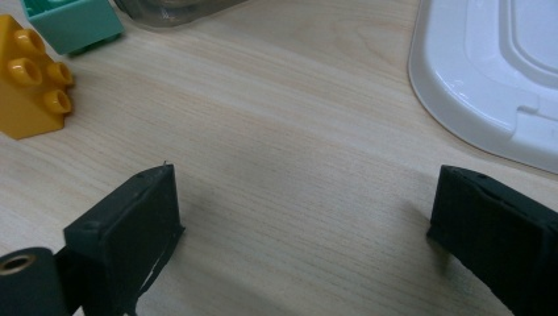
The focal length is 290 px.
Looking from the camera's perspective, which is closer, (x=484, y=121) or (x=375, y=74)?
(x=484, y=121)

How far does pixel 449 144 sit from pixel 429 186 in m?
0.022

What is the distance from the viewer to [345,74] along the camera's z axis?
0.131 metres

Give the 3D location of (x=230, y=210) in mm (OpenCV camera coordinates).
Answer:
(-17, 18, 101)

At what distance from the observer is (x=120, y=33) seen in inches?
5.71

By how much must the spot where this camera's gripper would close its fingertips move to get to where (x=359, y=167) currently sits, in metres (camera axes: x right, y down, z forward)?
(0.022, -0.003, -0.004)

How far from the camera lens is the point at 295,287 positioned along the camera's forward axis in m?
0.089

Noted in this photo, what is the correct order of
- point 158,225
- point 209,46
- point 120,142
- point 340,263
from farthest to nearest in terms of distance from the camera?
point 209,46
point 120,142
point 340,263
point 158,225

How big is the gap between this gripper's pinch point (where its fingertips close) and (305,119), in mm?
24

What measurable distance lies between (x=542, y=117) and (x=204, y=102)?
5.17 inches

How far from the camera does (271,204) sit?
102mm

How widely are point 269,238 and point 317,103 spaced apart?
0.199 feet

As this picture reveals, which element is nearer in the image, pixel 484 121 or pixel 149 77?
pixel 484 121

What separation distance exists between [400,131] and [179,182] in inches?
3.50

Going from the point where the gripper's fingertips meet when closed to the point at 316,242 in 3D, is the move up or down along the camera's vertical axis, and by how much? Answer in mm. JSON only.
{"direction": "down", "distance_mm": 22}

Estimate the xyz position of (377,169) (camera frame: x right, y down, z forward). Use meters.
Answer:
(0.037, 0.004, 0.108)

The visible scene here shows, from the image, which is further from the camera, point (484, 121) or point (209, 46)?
point (209, 46)

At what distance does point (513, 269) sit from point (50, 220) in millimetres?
136

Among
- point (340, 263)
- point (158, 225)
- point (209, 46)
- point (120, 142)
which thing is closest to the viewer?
point (158, 225)

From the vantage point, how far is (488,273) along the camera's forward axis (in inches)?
2.63

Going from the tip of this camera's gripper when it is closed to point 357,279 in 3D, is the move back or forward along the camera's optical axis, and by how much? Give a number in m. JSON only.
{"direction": "back", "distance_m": 0.023}

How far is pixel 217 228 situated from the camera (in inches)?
3.86

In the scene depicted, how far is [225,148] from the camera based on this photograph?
0.113 meters

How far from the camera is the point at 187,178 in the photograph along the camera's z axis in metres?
0.107

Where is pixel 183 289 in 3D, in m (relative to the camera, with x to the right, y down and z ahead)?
(-0.030, 0.041, 0.089)

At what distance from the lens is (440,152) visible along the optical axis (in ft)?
0.364

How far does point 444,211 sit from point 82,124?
13.8 centimetres
